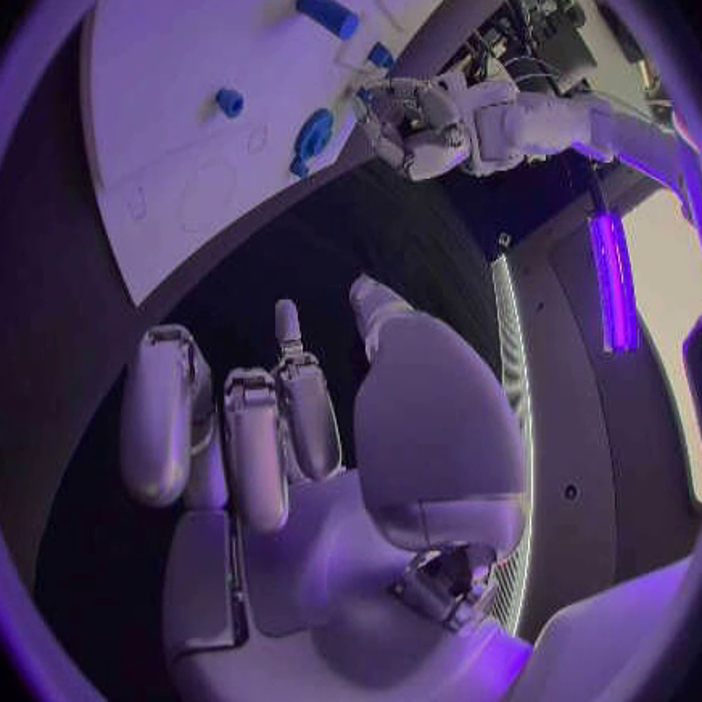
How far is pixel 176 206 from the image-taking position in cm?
12.2

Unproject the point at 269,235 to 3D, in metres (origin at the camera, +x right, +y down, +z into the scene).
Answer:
(-0.141, -0.160, 0.339)

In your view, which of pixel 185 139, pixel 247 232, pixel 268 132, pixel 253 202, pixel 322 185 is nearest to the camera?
pixel 185 139

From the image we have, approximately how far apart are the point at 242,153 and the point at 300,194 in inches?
10.54

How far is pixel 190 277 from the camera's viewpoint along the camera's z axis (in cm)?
22.8

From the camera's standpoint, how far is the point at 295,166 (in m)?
0.24

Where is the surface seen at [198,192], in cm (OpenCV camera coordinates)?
(-12.7, -10.6, 13.5)

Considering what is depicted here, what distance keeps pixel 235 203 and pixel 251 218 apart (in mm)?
106

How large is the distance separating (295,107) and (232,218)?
12.2 centimetres

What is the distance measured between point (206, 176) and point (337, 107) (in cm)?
19.9

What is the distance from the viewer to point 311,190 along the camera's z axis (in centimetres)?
42.6

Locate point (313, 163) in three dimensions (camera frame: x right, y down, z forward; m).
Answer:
(-0.061, -0.245, 0.299)

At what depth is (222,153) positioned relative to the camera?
5.08 inches

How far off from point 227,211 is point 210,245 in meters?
0.07

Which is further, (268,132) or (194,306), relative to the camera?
(194,306)

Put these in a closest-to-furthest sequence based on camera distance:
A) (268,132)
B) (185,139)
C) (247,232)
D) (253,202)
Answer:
(185,139), (268,132), (253,202), (247,232)

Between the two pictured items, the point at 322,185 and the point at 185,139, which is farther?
the point at 322,185

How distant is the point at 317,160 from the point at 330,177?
194 mm

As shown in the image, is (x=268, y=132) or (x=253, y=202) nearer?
(x=268, y=132)

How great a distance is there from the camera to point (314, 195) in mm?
435

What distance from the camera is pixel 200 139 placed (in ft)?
0.32

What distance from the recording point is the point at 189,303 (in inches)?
9.21

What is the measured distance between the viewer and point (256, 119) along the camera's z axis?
0.13m
